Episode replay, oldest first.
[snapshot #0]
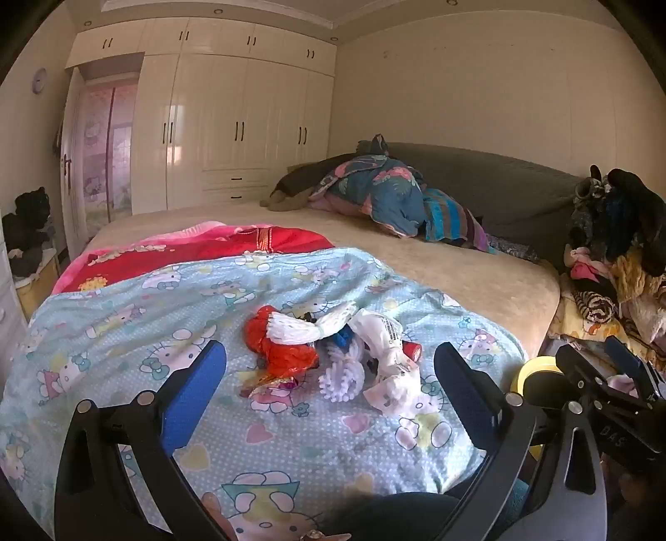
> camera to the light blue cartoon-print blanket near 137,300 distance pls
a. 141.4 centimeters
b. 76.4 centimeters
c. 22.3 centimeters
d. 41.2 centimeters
d
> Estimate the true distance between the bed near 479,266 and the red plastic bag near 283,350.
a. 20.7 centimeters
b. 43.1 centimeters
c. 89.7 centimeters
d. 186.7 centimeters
c
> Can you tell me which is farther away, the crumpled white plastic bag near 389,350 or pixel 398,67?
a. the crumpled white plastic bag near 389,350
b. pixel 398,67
b
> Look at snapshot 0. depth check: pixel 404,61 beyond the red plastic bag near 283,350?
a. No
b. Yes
b
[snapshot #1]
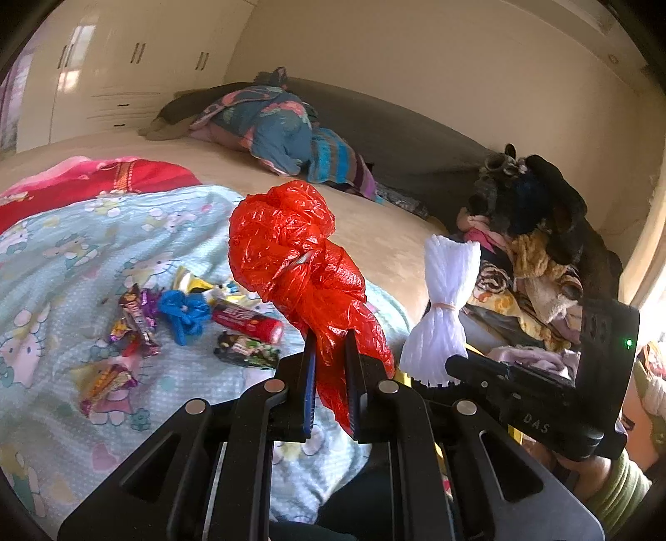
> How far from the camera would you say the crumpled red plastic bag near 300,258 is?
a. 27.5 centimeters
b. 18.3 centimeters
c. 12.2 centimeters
c
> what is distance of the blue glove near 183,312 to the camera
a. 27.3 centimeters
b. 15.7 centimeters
a
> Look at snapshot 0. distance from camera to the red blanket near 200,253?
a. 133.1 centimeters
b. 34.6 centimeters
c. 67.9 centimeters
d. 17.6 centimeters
c
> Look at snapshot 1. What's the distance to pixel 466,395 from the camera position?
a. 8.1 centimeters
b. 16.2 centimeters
b
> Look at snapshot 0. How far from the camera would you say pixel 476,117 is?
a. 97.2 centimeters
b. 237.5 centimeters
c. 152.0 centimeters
c
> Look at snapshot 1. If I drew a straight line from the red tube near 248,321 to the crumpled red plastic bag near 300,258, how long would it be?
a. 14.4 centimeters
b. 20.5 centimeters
b
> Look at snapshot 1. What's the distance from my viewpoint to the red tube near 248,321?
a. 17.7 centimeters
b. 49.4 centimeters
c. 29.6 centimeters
c
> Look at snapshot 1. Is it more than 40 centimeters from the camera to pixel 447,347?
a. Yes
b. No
b
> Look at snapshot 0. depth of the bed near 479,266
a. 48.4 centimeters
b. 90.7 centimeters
b
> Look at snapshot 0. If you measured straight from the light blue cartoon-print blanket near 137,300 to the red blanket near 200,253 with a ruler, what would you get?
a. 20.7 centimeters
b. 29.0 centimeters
b
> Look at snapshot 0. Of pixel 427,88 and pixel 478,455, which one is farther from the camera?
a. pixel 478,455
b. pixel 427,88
b
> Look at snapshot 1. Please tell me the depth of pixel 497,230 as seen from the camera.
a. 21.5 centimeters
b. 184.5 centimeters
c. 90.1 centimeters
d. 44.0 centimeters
c
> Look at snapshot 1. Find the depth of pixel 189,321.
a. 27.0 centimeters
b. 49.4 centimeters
a
